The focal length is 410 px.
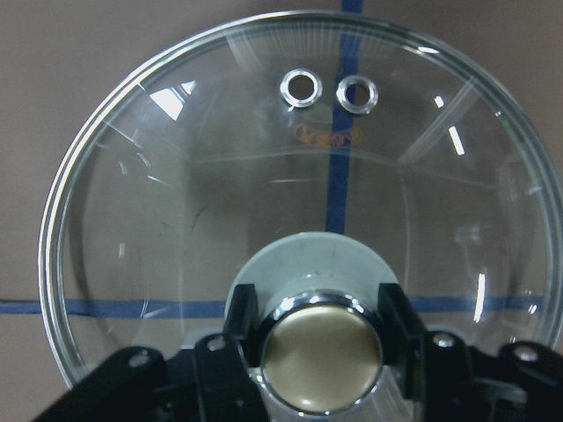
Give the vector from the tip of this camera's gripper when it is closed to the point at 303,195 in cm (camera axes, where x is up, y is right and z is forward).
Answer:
(4.6, -0.4, 4.8)

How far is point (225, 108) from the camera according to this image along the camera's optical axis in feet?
0.624

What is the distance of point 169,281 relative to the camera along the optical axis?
8.41 inches

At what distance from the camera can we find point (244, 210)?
206mm

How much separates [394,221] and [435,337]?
0.355 ft

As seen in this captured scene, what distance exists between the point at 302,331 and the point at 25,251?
0.522 ft

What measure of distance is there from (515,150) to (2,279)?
263mm

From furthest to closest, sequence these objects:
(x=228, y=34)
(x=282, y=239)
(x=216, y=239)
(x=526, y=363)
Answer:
(x=216, y=239), (x=228, y=34), (x=282, y=239), (x=526, y=363)

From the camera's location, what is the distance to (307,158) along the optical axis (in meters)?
0.201

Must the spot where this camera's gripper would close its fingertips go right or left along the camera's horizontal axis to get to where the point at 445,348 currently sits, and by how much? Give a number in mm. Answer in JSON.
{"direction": "right", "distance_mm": 29}

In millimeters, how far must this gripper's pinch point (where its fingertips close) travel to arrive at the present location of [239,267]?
69

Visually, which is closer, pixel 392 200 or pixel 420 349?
pixel 420 349

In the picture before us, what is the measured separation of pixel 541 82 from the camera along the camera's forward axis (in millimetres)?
204

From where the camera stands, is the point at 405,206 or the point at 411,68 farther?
the point at 405,206

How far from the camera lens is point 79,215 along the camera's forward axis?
0.640 feet

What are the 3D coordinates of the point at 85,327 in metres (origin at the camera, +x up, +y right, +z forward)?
(-0.061, -0.104, 0.211)

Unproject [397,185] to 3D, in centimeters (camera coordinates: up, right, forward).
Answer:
(1.2, 5.5, 20.9)

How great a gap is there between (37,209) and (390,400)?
0.711 ft

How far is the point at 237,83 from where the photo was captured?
0.187 meters

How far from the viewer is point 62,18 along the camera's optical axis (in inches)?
7.03

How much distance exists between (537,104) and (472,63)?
0.141ft

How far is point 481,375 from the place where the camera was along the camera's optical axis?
0.338ft

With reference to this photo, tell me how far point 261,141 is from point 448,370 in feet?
0.435

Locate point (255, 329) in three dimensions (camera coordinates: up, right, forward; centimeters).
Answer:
(-3.8, -1.1, 13.2)

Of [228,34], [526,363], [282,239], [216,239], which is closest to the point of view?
[526,363]

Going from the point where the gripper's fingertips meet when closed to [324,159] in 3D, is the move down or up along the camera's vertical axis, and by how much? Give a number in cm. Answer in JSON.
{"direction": "up", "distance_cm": 6.3}

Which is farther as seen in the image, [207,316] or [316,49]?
[207,316]
